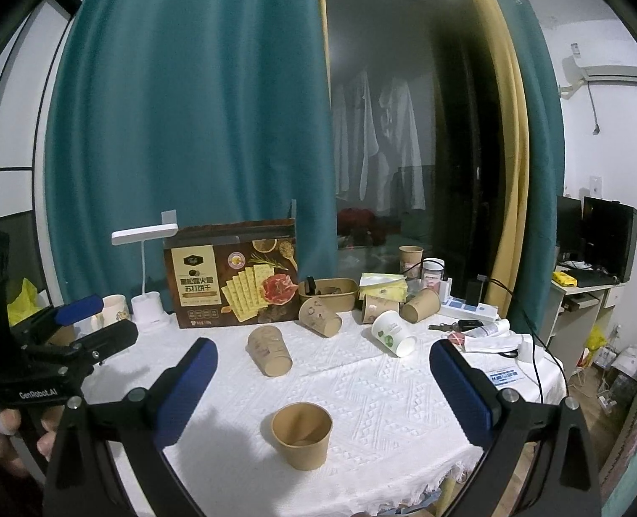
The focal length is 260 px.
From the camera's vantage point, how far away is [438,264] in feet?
2.261

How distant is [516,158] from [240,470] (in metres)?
1.192

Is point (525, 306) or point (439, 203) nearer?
point (525, 306)

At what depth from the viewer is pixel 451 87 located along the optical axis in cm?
98.6

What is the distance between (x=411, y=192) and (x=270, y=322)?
3.864 ft

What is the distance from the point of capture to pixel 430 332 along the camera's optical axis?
550 millimetres

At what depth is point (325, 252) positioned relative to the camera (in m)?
0.738

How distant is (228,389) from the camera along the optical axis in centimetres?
40.1

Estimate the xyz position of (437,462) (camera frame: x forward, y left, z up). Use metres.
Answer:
(0.234, -0.156, -0.269)

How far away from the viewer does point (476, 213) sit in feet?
3.329

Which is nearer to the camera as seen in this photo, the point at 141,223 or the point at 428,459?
the point at 428,459

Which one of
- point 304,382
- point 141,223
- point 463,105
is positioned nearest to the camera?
point 304,382

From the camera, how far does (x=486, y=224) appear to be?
1.012 m

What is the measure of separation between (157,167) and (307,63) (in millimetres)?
483

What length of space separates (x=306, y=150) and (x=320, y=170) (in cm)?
6.3

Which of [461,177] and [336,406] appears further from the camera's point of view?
[461,177]

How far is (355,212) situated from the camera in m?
1.249

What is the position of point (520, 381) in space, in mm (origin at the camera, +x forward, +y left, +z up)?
(332, -380, -228)

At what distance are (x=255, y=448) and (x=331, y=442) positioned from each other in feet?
0.354

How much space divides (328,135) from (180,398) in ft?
2.141

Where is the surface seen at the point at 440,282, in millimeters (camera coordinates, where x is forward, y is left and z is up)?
(635, -324, -63)

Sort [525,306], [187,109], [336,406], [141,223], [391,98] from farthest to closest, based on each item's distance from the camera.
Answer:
[391,98] → [525,306] → [141,223] → [187,109] → [336,406]

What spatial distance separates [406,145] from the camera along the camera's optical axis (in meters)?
1.336
